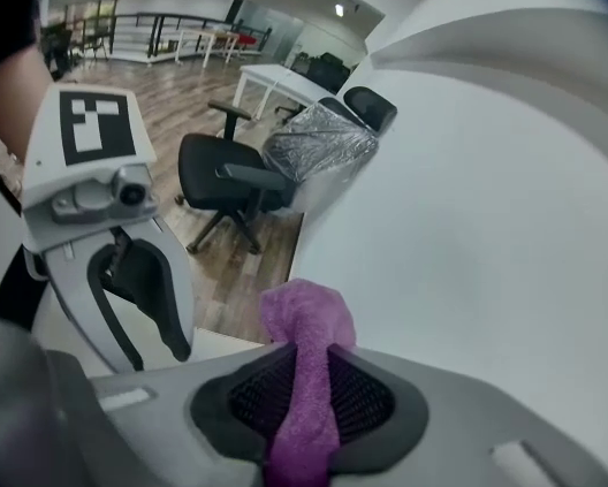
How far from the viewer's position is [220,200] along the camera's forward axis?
23.65 inches

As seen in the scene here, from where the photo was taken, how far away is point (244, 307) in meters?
0.825

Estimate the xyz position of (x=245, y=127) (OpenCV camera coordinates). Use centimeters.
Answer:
(-63.1, -125.8, 166.8)

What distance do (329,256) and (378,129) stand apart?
1.937 ft

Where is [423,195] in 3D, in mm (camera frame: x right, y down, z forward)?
(279, -119, 356)

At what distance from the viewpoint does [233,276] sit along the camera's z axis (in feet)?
2.887

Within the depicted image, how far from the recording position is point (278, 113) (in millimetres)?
2188

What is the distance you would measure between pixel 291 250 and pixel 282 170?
0.513 m

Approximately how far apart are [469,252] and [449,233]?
0.058 meters

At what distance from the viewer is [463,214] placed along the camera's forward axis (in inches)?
9.65

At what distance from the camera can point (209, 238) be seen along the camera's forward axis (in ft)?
3.025

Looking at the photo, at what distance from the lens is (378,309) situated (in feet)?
1.151

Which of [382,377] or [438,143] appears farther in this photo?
[438,143]

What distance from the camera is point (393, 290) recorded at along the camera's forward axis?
33.6cm

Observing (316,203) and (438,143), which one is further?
(316,203)

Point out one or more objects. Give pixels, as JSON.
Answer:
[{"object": "purple terry cloth", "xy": [305, 424]}]

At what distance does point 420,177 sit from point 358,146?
36.7 cm
